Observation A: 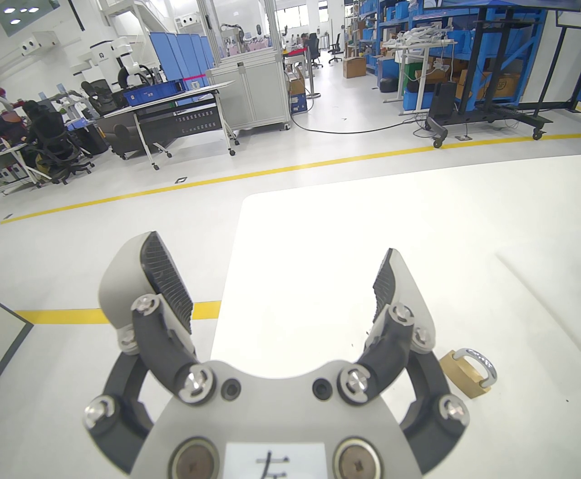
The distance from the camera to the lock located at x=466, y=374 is 0.7 ft.
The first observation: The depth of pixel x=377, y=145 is 7.3 ft.
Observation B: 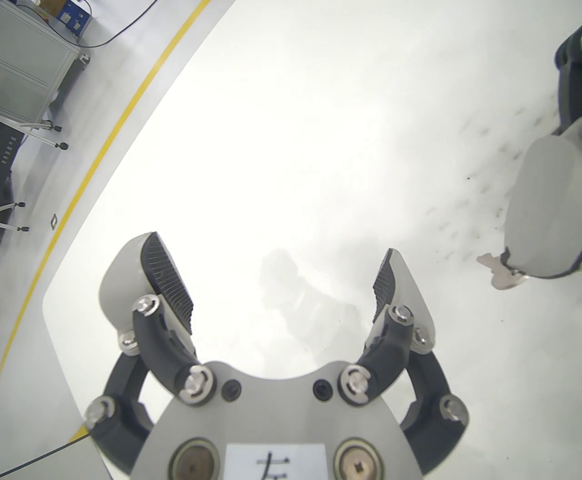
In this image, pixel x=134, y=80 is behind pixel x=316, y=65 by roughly 4.6 ft.
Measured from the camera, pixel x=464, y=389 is 0.5 ft away.
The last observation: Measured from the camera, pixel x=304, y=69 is 0.7 ft away.
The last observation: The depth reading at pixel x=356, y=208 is 0.6 ft.
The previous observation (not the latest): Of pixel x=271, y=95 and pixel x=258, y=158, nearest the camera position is pixel x=258, y=158.
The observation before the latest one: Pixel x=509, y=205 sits 1.2 ft from the camera.
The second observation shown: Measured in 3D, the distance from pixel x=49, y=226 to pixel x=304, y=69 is 9.3 ft.
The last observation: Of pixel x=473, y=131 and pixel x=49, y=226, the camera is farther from pixel x=49, y=226.
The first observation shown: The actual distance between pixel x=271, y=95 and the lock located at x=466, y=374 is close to 11.4 ft.
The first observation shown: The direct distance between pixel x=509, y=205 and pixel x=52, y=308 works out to 7.5 ft.
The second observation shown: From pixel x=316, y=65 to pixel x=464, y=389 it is 1.0 ft.
